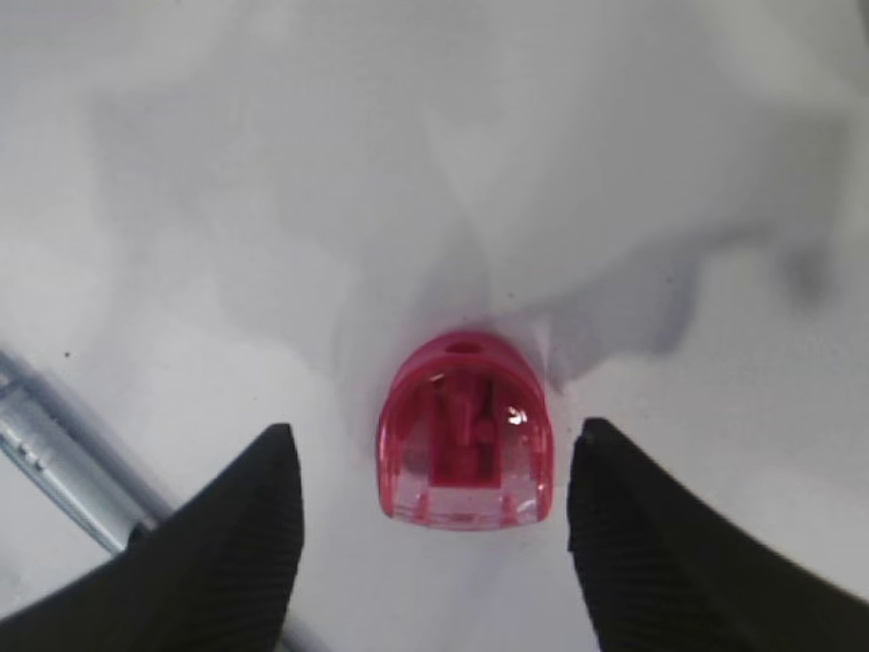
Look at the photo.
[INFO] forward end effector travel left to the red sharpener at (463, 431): 12 mm
